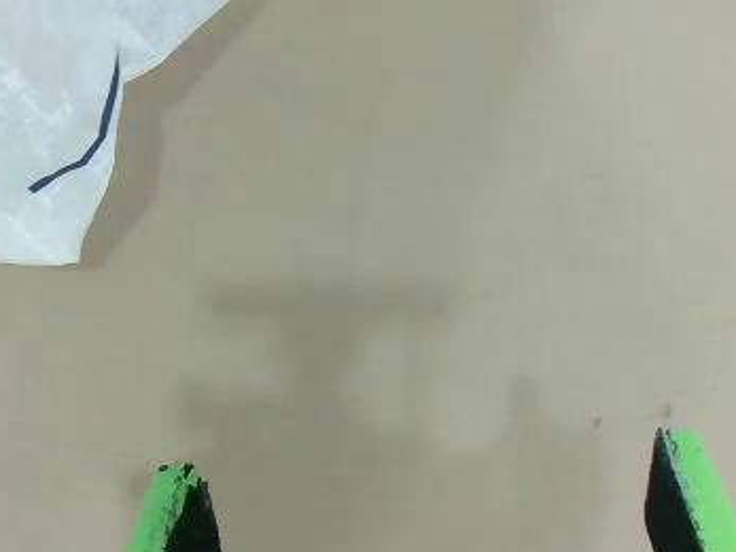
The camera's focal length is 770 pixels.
<question>Estimate the camera's range to the point at <728, 185>. Answer in centimeters. Roughly is fine. Reply in plain English.</question>
<answer>Looks like 28 cm.</answer>
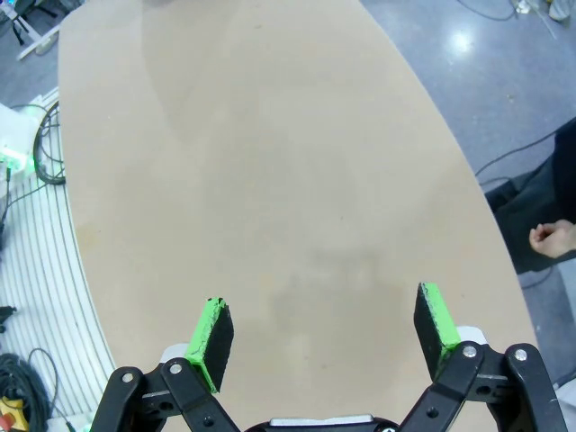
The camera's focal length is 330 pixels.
<question>Estimate the camera's range to the point at <52, 206>. Answer in centimeters. Roughly is fine. Reply in plain English.</question>
<answer>Looks like 65 cm.</answer>
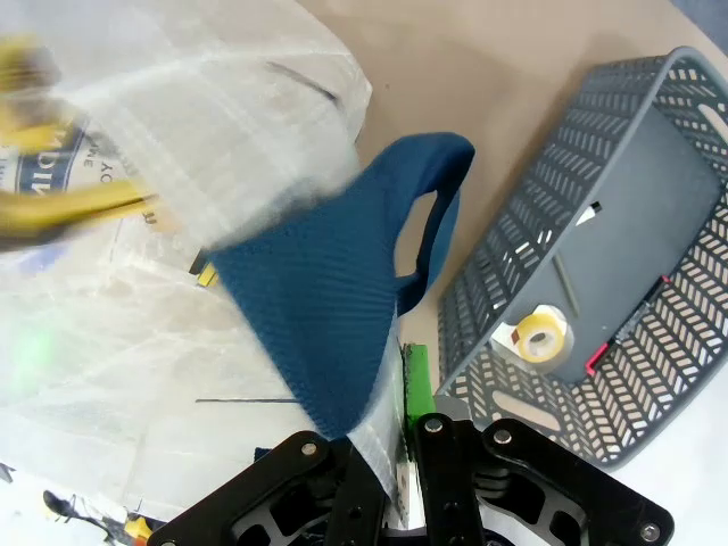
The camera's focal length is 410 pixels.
<question>Estimate the camera's range to the point at <549, 279>. Answer in centimeters. Roughly is fine. Reply in plain English.</question>
<answer>Looks like 38 cm.</answer>
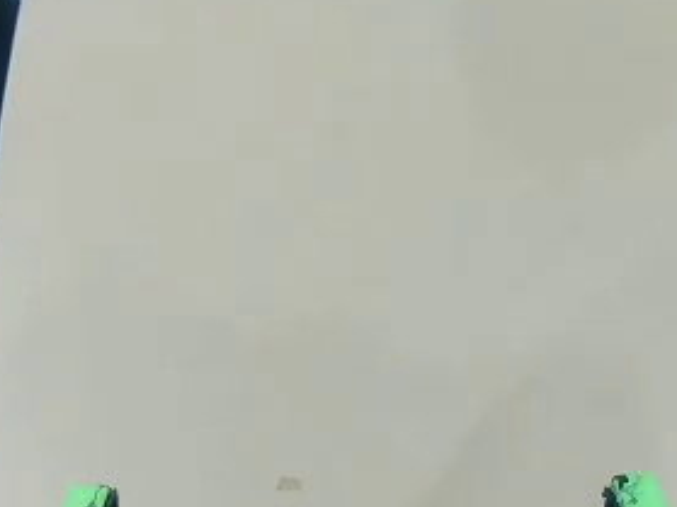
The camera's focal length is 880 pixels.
<question>Estimate the camera's range to the point at <112, 47>. Answer in centimeters. Roughly is fine. Reply in plain English.</question>
<answer>Looks like 54 cm.</answer>
